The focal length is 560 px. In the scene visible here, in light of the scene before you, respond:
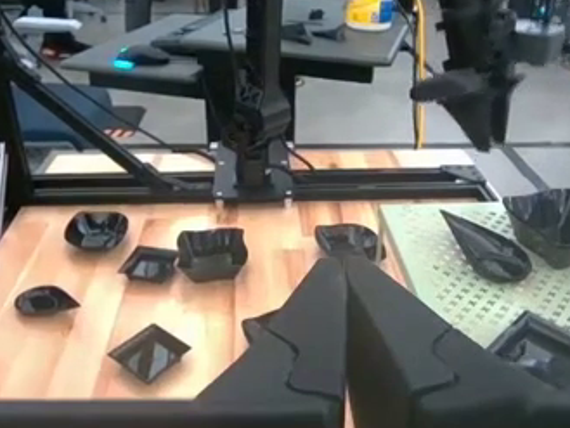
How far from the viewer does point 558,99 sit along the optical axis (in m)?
3.693

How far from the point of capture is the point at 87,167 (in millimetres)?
943

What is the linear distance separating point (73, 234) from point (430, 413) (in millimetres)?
753

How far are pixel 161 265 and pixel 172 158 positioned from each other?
305 millimetres

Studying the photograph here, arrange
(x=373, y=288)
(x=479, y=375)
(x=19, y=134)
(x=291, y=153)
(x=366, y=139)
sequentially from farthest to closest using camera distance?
(x=366, y=139) → (x=291, y=153) → (x=19, y=134) → (x=373, y=288) → (x=479, y=375)

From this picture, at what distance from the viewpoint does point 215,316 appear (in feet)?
2.154

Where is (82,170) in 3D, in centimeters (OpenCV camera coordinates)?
(-33.4, -7.2, 93.0)

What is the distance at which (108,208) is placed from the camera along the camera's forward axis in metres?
0.851

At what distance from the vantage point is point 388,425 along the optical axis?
7.5cm

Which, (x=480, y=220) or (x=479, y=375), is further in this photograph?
(x=480, y=220)

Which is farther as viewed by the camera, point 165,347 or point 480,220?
point 165,347

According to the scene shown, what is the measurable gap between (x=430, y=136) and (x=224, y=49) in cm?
219.1

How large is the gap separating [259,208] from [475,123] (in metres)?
0.379

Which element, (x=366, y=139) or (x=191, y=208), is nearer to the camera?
(x=191, y=208)

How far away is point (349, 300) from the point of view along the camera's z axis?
8.6 centimetres

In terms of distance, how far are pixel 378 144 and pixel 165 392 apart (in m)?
2.591

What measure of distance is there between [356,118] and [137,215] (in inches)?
103.71

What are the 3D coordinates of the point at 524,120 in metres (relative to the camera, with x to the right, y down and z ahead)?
(1.442, -0.566, 3.357)

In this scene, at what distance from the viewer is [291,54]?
110.8cm

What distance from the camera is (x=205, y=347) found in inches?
24.14

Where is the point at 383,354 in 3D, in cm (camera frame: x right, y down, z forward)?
(1.3, 1.8, 7.5)

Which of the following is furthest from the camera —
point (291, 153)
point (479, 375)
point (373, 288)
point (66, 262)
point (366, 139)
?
point (366, 139)

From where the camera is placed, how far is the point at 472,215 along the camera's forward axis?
0.561m
